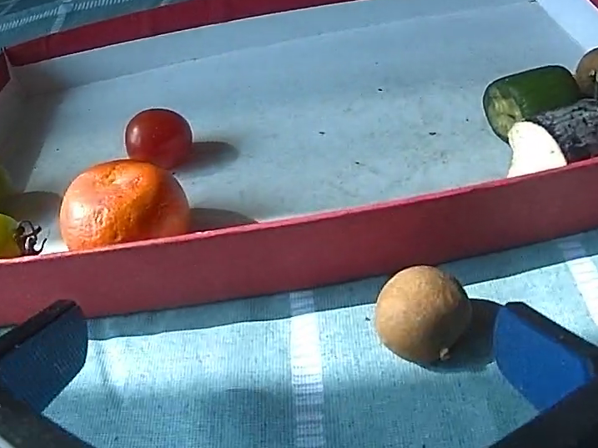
From the small round brown fruit at x=421, y=316, how far is the small red tomato at x=157, y=139? (in m)
Answer: 0.134 m.
What's the range from the camera to the small red tomato at x=157, y=139? (in m)
Answer: 0.243 m.
need width of the small round brown fruit at x=421, y=316
(in m)
Answer: 0.024 m.
